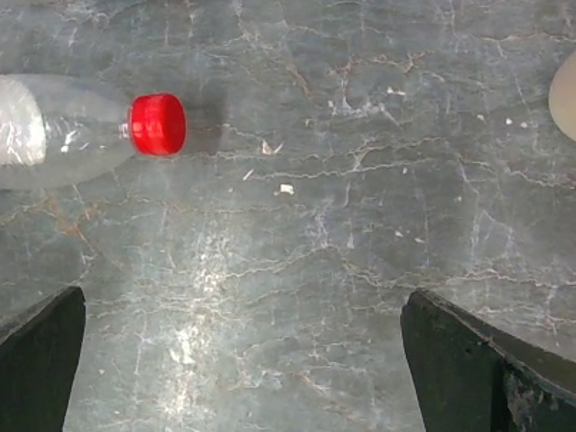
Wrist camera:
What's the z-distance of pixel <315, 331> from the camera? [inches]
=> Somewhere near 11.9 inches.
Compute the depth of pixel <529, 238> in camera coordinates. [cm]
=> Roughly 28.4 centimetres from the viewpoint.
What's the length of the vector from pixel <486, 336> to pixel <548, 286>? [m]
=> About 0.195 metres.
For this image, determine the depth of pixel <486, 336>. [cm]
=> Around 10.9 centimetres.
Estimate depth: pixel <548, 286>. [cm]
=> Around 28.2 centimetres.
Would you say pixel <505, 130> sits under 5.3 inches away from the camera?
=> no
